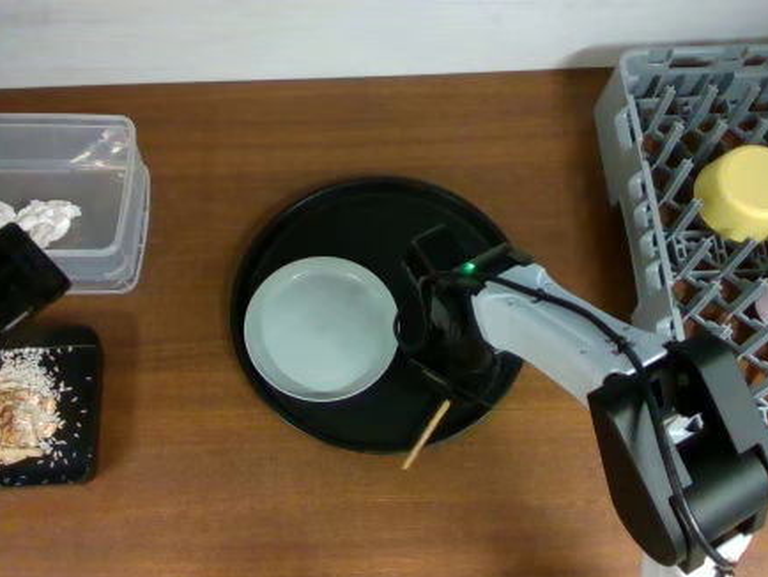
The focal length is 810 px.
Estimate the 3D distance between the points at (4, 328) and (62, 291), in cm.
5.2
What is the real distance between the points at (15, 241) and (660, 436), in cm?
47.2
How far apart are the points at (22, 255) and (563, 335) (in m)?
0.40
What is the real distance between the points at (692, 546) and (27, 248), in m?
0.50
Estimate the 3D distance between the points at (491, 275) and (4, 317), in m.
0.37
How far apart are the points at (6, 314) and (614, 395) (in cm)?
41.4
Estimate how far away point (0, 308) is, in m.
0.57
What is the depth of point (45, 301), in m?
0.58
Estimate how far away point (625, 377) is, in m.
0.50
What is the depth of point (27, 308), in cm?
57.1
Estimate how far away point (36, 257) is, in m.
0.60
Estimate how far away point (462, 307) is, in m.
0.69
